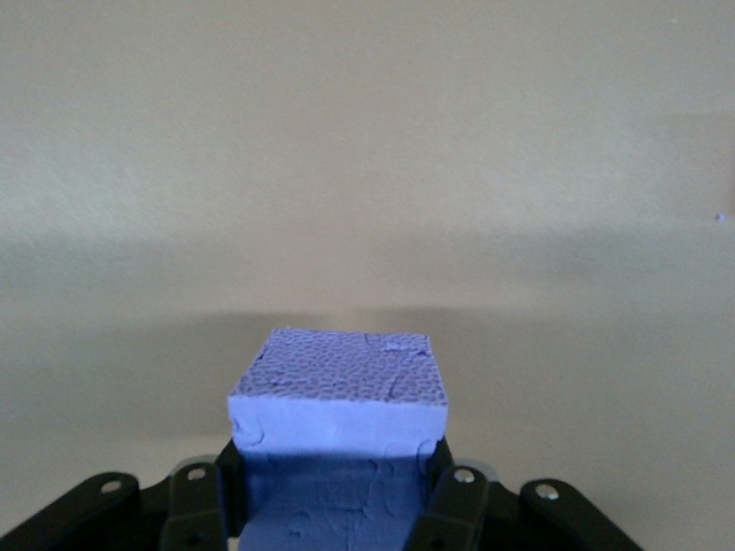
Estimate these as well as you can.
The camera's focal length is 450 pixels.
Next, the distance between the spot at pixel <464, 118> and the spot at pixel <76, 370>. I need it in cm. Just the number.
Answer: 27.0
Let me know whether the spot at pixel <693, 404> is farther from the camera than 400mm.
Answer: no
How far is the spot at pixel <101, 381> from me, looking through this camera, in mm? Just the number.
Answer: 260
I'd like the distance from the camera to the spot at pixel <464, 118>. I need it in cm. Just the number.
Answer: 25.9
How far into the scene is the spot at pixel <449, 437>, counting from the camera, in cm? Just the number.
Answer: 28.1
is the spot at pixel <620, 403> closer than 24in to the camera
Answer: yes
